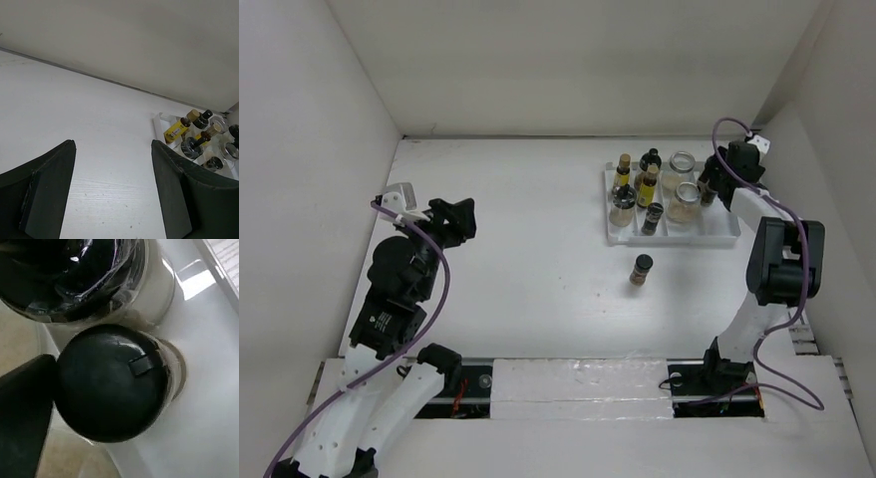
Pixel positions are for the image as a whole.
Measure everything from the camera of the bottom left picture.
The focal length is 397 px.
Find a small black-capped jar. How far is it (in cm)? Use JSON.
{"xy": [111, 382], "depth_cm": 13.4}
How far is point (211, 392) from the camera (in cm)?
23.2
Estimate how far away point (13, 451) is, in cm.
10.7
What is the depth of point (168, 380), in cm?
14.1
